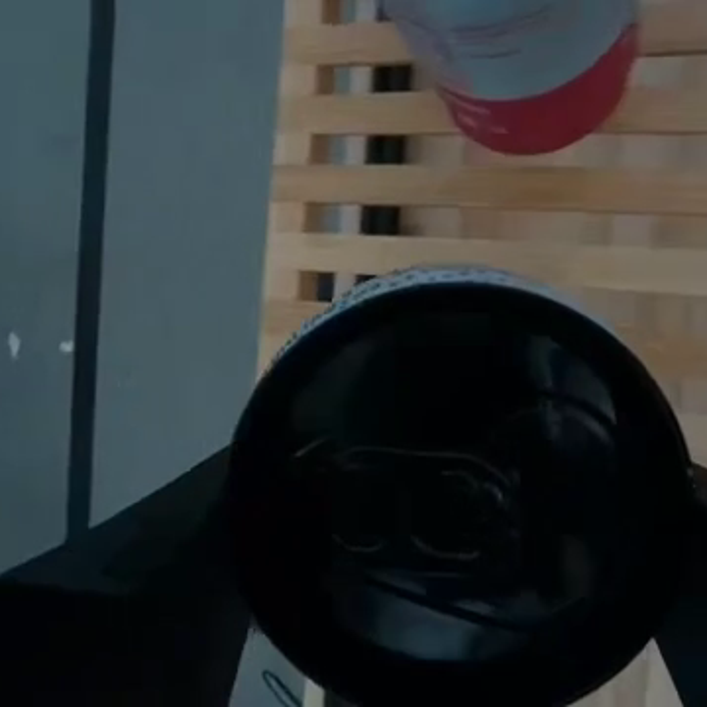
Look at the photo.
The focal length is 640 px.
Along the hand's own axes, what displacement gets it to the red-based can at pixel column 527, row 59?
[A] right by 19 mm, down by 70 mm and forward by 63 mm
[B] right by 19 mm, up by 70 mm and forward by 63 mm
B
